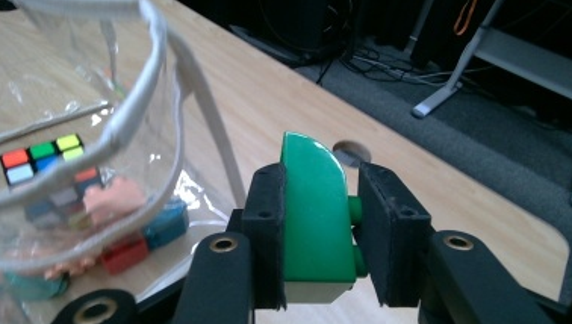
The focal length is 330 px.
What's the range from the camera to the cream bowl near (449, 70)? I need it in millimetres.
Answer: not in the image
Where in the image do you see the green brick, and how far from the camera (in millimetres)?
Answer: (315, 215), 92 millimetres
Compute the depth of pixel (568, 218) in camera coordinates. I need it in millimetres.
Answer: 1266
